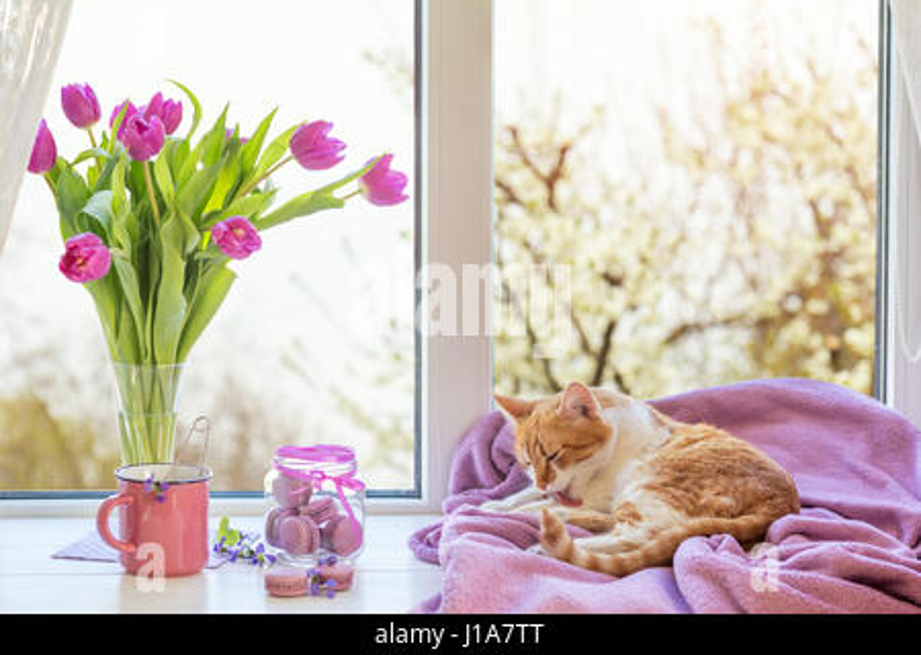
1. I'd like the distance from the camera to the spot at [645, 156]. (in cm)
164 centimetres.
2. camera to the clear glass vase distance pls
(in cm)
142 centimetres.
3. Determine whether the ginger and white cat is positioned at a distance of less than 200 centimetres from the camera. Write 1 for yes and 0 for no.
1
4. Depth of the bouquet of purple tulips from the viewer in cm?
141 centimetres.
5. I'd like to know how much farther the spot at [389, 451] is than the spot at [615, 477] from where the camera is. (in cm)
22 centimetres.
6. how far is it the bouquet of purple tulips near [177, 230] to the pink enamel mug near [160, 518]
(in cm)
27 centimetres.
